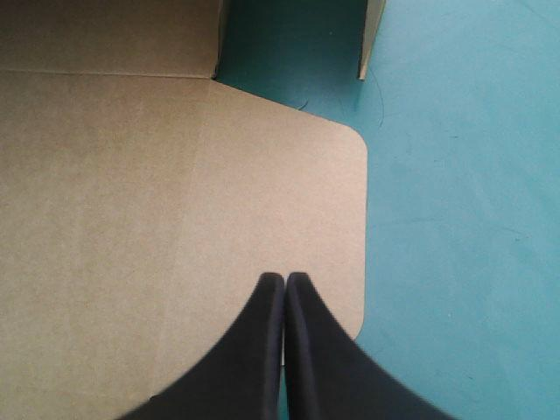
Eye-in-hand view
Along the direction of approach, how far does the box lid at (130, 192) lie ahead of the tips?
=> 125 millimeters.
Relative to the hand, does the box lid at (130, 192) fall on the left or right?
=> Left.
